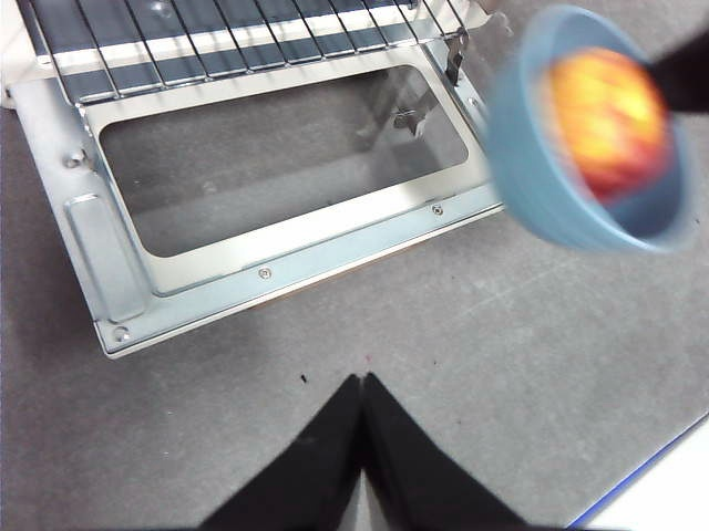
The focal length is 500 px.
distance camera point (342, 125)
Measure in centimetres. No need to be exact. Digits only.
39
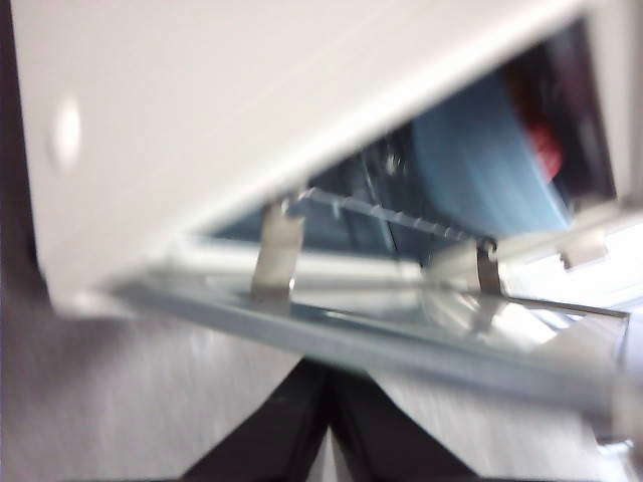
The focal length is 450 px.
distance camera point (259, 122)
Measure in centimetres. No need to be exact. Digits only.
10
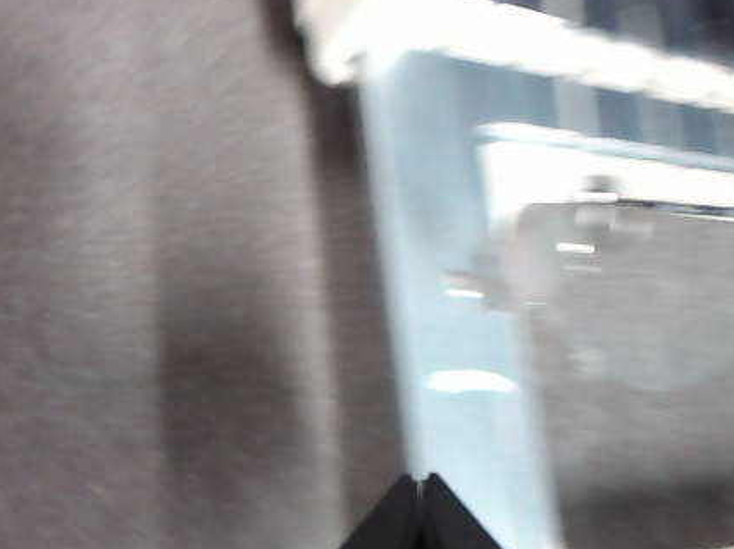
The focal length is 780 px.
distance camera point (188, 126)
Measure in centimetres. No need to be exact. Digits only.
20
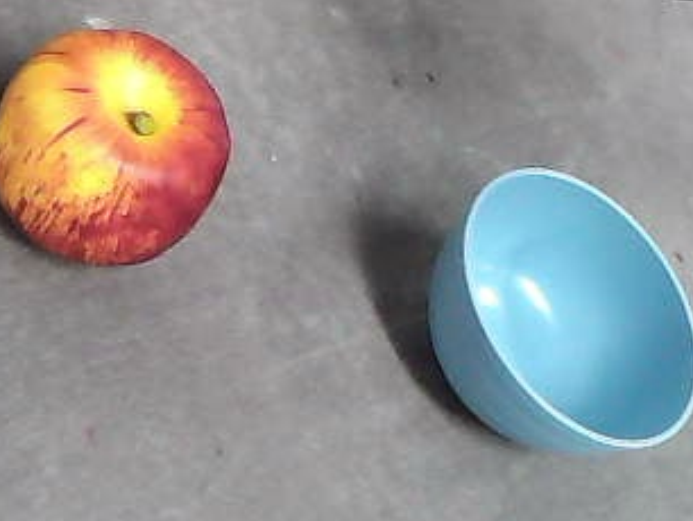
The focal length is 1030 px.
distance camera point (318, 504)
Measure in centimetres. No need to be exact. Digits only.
37
